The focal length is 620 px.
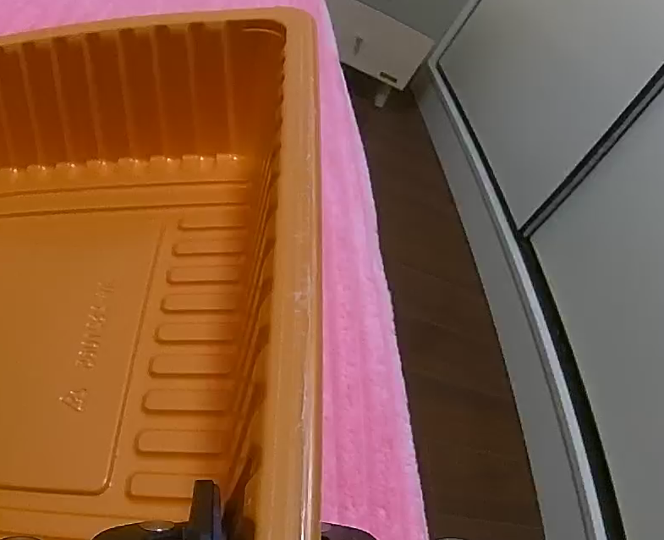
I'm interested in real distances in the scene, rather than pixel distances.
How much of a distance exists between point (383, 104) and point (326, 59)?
130.3 cm

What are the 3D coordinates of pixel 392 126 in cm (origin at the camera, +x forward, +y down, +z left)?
(179.2, -41.2, -17.8)

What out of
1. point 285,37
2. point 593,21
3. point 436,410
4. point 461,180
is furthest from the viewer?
point 461,180

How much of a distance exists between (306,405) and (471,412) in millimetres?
1121

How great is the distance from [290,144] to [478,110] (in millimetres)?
1669

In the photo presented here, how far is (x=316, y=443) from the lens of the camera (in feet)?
0.356

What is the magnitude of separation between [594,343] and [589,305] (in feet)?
0.266

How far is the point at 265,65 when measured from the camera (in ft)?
0.837

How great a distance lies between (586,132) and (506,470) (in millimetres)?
749

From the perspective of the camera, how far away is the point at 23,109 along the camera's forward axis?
10.00 inches

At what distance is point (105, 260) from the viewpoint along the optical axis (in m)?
0.231

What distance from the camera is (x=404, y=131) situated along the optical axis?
71.20 inches

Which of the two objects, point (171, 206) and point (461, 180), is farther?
point (461, 180)

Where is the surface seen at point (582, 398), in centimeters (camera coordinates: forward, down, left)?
(115.1, 23.4, -49.4)

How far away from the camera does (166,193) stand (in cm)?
26.0

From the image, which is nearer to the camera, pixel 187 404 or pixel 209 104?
pixel 187 404

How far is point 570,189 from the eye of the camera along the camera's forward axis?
134.2cm

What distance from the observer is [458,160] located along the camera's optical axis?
1710 mm

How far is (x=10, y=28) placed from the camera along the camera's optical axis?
14.89 inches

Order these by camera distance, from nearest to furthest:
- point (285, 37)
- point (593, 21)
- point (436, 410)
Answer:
point (285, 37) → point (436, 410) → point (593, 21)

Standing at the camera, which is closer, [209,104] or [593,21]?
[209,104]

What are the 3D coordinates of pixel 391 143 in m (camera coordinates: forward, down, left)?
(1.716, -0.347, -0.167)
